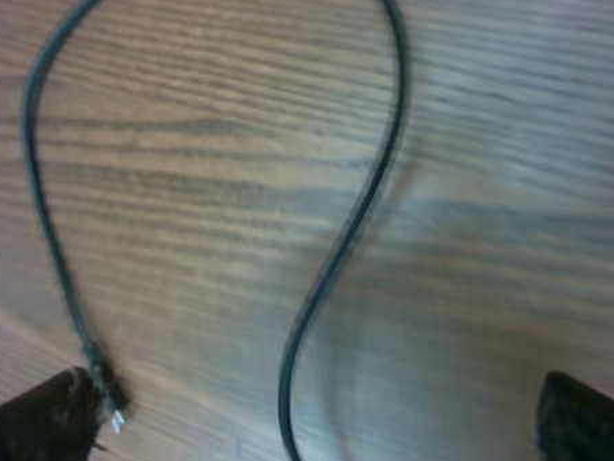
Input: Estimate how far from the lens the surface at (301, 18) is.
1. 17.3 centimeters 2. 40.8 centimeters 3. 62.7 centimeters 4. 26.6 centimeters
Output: 1. 17.3 centimeters
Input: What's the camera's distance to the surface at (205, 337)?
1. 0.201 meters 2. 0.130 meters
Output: 1. 0.201 meters
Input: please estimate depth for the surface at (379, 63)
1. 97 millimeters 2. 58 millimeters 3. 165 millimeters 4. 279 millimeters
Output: 3. 165 millimeters
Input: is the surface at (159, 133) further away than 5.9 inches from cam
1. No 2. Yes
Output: 2. Yes
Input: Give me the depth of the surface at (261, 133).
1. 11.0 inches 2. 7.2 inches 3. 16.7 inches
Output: 2. 7.2 inches
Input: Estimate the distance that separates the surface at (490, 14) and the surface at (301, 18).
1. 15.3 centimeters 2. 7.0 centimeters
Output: 2. 7.0 centimeters
